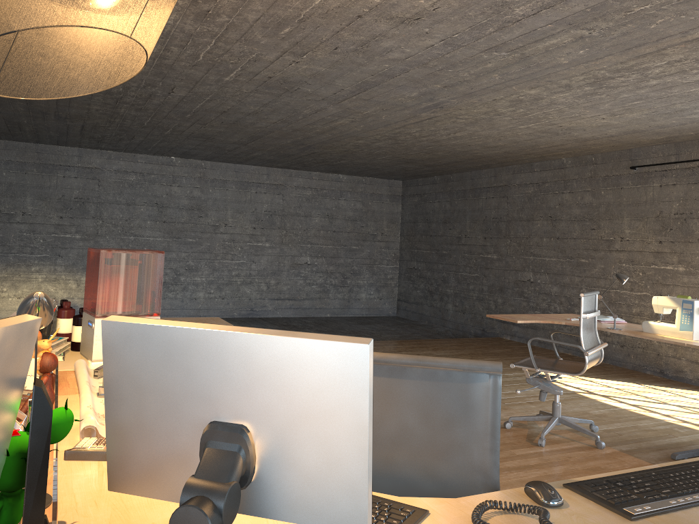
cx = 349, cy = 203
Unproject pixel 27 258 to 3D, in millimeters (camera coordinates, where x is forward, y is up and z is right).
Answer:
(8840, -814, -4722)

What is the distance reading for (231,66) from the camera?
174 inches

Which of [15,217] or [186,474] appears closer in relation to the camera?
[186,474]

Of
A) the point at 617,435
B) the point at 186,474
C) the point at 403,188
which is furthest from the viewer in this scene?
the point at 403,188

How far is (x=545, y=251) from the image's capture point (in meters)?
8.10

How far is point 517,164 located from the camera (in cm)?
866

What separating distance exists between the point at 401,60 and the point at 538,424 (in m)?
2.83

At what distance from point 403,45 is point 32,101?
411cm

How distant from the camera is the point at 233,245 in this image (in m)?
10.2

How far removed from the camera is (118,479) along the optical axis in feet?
3.45

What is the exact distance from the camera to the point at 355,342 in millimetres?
917

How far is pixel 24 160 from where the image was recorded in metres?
8.86

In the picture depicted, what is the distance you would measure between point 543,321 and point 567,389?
4.36ft

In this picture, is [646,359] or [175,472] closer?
[175,472]

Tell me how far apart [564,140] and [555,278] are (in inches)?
83.5

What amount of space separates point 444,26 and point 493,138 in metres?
3.56

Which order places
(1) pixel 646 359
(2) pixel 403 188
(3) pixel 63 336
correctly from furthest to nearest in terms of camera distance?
(2) pixel 403 188 > (1) pixel 646 359 > (3) pixel 63 336

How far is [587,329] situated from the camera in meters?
4.14

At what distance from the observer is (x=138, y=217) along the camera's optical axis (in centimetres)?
953

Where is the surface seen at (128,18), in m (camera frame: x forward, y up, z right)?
(1.36, 0.42, -0.50)

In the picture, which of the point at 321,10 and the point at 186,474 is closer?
the point at 186,474

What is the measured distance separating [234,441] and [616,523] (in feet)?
2.63

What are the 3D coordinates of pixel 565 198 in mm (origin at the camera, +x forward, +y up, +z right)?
(7847, 69, 2814)
